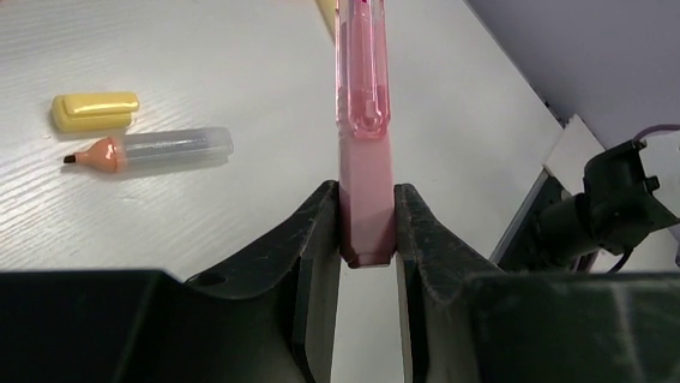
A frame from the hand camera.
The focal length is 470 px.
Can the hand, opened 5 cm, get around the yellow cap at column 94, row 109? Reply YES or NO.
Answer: YES
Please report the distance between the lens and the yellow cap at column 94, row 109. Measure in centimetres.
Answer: approximately 28.4 cm
